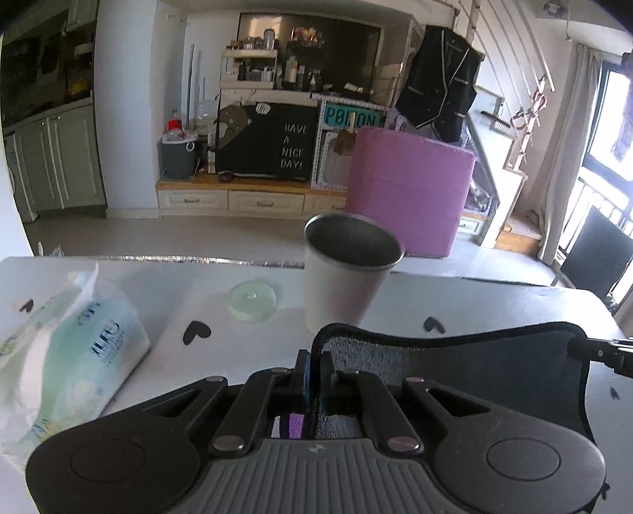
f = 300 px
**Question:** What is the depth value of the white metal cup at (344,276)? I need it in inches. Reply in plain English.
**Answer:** Looking through the camera, the white metal cup at (344,276) is about 9 in away.

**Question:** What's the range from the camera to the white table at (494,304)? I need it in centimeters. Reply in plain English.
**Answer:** Looking through the camera, the white table at (494,304) is about 37 cm away.

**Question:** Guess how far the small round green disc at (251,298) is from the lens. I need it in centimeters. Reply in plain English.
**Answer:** The distance between the lens and the small round green disc at (251,298) is 30 cm.

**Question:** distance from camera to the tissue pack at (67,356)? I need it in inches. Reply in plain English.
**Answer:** Seen from the camera, the tissue pack at (67,356) lies at a depth of 6 in.

